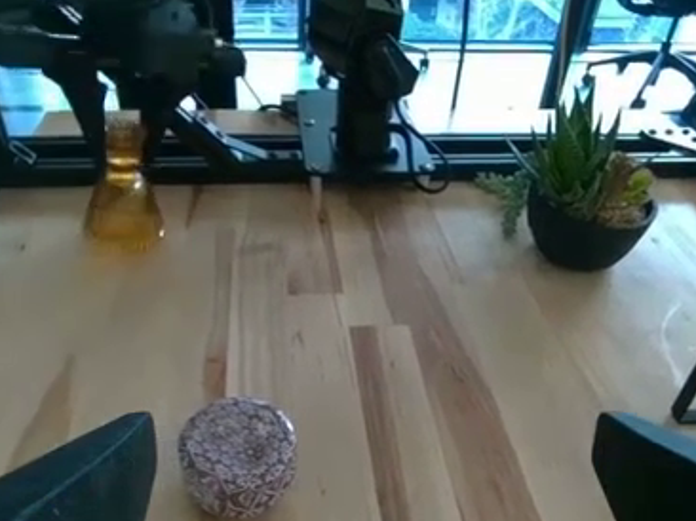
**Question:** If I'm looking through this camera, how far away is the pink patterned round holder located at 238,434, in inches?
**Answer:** 13.0in

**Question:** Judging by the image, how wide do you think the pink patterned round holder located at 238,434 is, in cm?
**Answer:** 5.9cm

